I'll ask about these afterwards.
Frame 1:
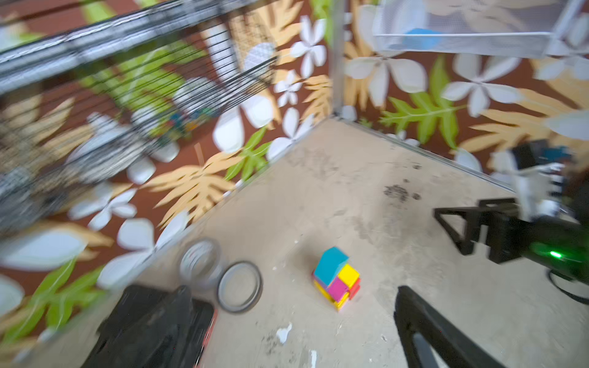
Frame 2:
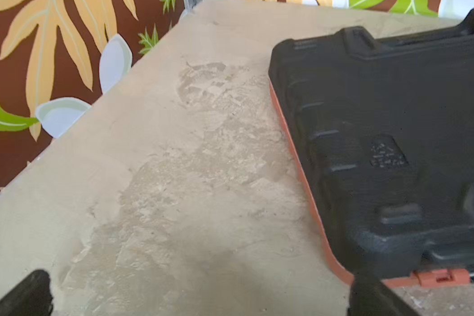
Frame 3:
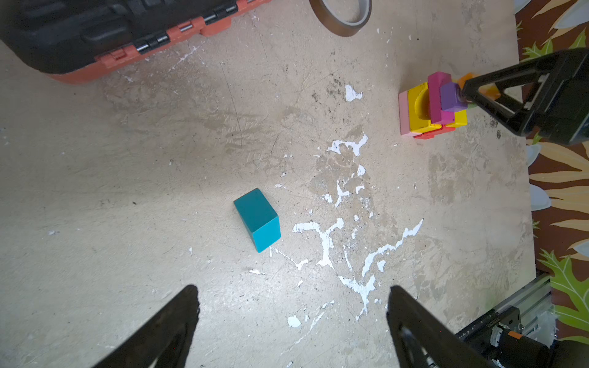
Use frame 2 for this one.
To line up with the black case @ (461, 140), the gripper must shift right.
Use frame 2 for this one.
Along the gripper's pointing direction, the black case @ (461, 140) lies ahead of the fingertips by 9 centimeters.
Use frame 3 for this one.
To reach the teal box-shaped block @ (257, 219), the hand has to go left.
